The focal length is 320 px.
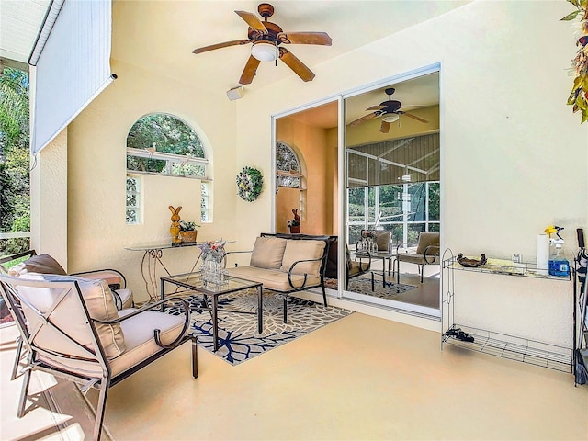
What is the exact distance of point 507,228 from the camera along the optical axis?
2857 millimetres

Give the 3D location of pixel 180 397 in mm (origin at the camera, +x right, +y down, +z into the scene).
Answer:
(-751, 1170, 2105)

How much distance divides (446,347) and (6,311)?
15.1 ft

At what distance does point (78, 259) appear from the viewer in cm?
391

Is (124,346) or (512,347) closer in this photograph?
(124,346)

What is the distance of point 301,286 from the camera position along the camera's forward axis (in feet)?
12.4

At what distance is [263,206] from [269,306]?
1.74m

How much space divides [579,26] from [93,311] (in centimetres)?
267

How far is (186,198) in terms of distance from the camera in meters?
4.88

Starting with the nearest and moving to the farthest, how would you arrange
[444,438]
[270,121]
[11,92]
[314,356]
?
[444,438], [314,356], [11,92], [270,121]

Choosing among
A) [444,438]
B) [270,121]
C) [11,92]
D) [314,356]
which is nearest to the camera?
[444,438]

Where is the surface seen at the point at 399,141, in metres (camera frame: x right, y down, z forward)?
(1.28, -0.95, 3.86)

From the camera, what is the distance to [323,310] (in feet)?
13.1

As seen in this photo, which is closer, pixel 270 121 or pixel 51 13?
pixel 51 13

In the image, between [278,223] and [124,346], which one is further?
[278,223]

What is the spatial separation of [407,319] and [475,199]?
57.0 inches

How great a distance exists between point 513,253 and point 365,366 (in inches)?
65.3

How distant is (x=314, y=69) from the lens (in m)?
4.42

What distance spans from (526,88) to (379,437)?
2.97 meters

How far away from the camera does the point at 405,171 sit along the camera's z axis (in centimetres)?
379

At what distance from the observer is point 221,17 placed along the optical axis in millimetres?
3260

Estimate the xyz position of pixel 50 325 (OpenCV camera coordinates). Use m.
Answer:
(-1.31, 0.57, 1.71)

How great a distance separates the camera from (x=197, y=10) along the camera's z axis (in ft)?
10.3
